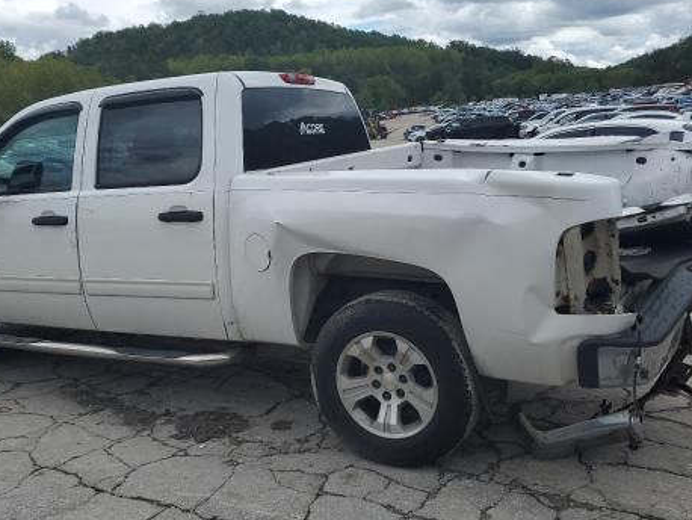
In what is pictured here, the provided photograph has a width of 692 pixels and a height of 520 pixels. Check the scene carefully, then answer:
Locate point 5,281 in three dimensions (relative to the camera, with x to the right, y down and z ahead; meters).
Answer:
(-2.10, 0.13, 4.57)

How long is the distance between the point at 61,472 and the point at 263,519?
1151 millimetres

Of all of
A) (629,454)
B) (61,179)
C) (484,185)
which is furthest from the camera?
(61,179)

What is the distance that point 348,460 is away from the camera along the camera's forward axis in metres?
3.70

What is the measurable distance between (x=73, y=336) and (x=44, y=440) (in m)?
1.53

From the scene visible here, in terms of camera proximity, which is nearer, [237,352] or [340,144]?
[237,352]

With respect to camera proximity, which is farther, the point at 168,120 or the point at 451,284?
the point at 168,120

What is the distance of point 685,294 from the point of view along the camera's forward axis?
3.35 metres

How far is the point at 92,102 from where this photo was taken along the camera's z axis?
172 inches

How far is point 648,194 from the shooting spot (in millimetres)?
4873

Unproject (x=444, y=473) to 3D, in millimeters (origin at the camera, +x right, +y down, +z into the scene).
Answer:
(455, 989, 3545)

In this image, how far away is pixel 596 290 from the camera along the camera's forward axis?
3.33 meters

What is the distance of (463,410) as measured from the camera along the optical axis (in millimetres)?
3325

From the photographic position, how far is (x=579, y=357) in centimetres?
309

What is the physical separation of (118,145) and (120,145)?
0.01m

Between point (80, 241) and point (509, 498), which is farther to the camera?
point (80, 241)

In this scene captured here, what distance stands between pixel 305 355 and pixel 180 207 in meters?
1.80

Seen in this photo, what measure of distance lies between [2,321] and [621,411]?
146 inches

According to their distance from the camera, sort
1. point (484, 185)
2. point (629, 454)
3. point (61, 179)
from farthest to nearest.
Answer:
1. point (61, 179)
2. point (629, 454)
3. point (484, 185)

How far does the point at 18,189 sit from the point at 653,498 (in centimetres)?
380

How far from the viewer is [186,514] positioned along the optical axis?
3.22 metres

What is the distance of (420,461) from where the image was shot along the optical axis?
3.50 meters

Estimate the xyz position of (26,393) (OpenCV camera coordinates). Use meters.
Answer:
(-2.06, 0.86, 4.77)
